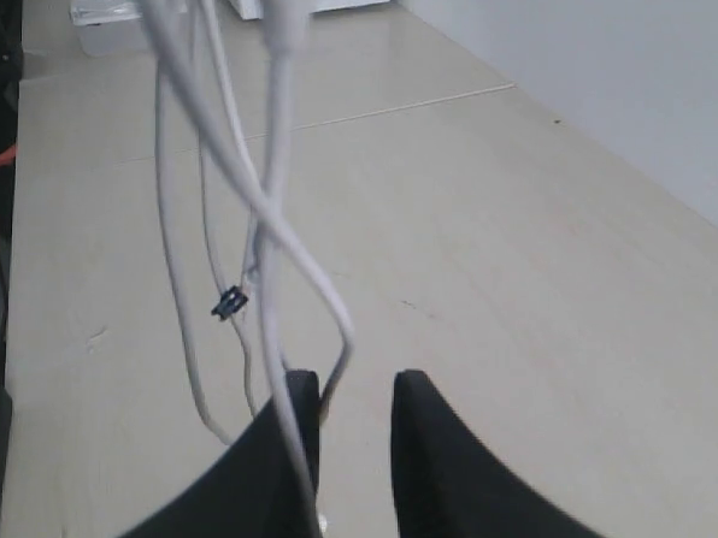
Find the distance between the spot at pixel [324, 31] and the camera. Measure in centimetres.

105 cm

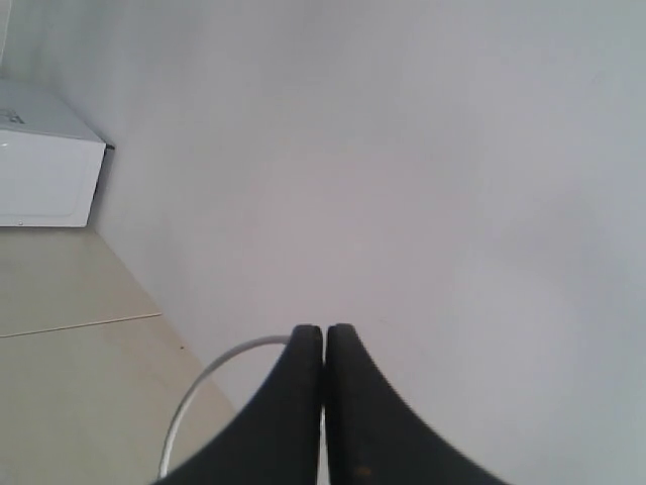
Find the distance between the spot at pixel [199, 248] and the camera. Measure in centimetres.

103 cm

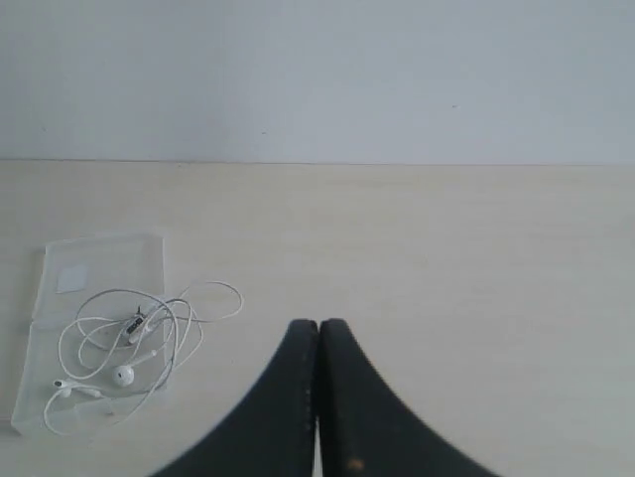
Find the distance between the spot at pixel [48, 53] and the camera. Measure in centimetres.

48 cm

